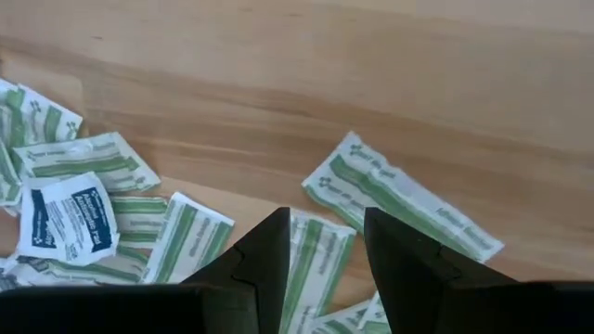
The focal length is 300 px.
**Quick one: depth of point (535, 186)? I need it in mm.**
About 115mm.

**farther from camera: point (259, 74) or point (83, 183)?**
Point (83, 183).

**Straight-line distance, point (270, 311) to point (169, 233)? I need it in mm.**
About 114mm.

**Can you tell how far point (169, 233) is from the camera? I need it in mm.**
About 164mm.

**Does point (400, 137) or point (270, 311) sit farther from the camera?**
Point (400, 137).

**Depth reading at point (445, 215)? I need it in mm.**
About 125mm.

